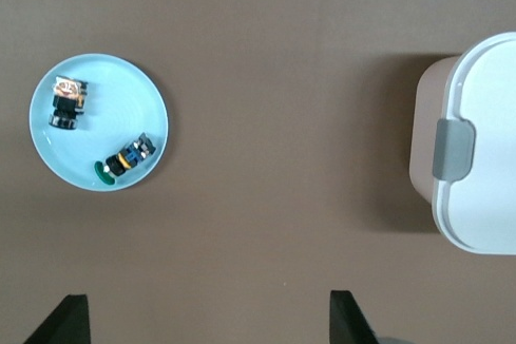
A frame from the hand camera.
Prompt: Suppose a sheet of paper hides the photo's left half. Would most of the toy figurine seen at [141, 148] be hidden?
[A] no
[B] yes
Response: [B] yes

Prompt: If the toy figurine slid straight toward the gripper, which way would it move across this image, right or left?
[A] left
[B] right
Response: [B] right

